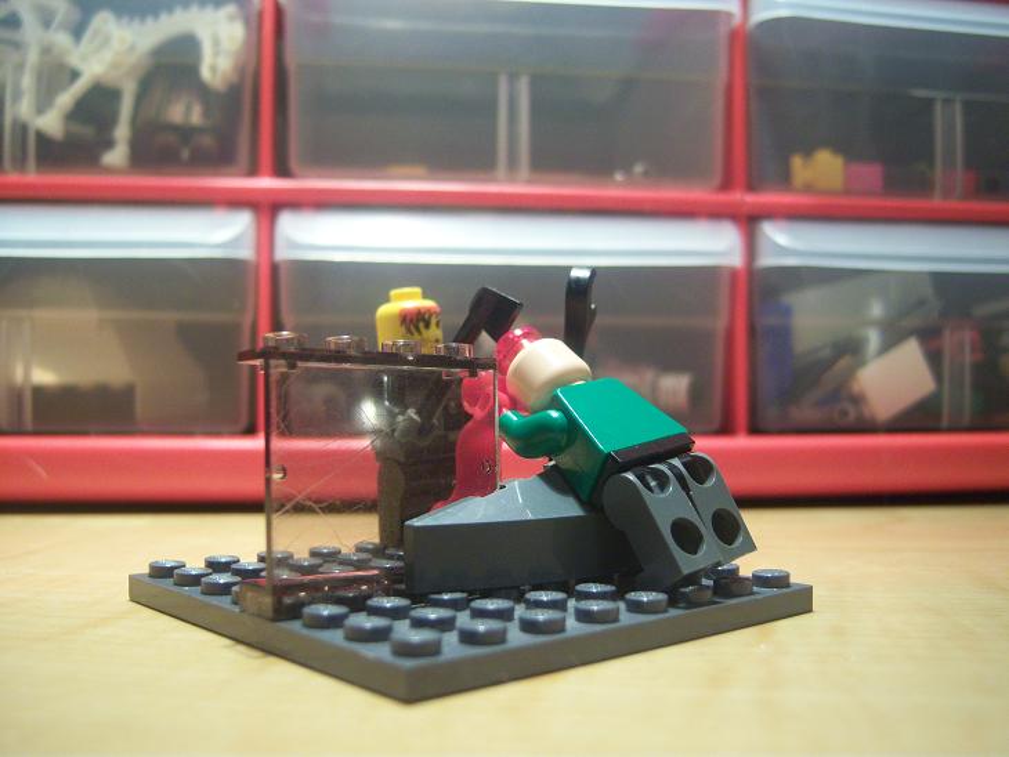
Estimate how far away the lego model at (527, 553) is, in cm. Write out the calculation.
Opposite edges: (127, 596), (718, 467)
True size ≈ 7.9 cm
Apparent size = sqrt((718 - 127)^2 + (596 - 467)^2) = 605 px
Focal length ≈ 1050 px
Distance from the camera = focal length * true size / apparent size = 1050 * 7.9 / 605 = 13.7 cm
